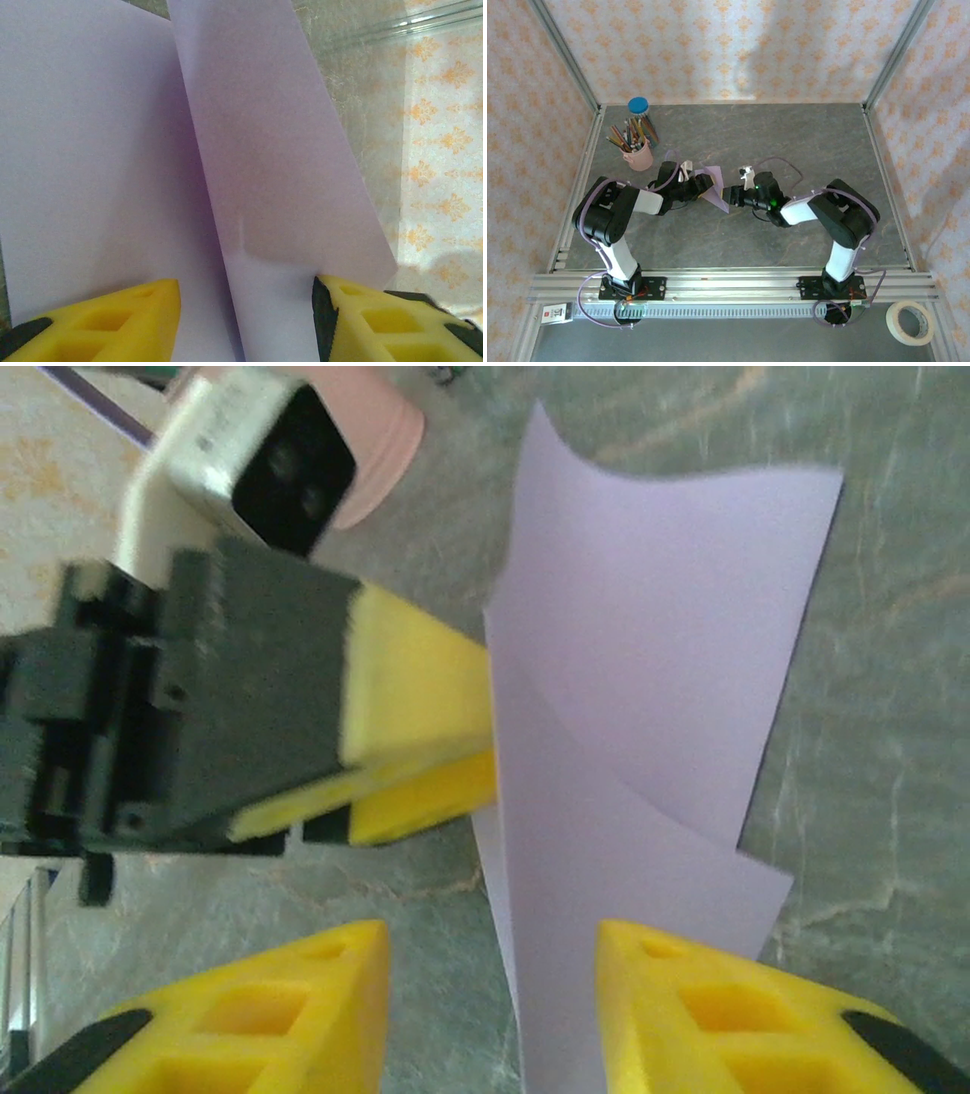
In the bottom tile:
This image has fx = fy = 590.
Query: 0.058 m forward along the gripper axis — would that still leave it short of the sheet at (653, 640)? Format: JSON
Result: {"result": true}
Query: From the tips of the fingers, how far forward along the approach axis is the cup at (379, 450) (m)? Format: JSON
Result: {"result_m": 0.306}
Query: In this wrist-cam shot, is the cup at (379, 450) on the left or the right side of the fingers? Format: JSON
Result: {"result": "left"}
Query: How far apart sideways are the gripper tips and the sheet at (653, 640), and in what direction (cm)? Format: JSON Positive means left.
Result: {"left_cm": -4.7}
